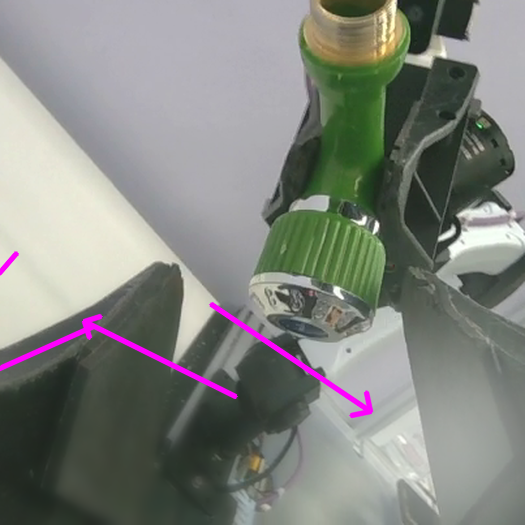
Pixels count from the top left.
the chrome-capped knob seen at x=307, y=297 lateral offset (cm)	0.5 to the right
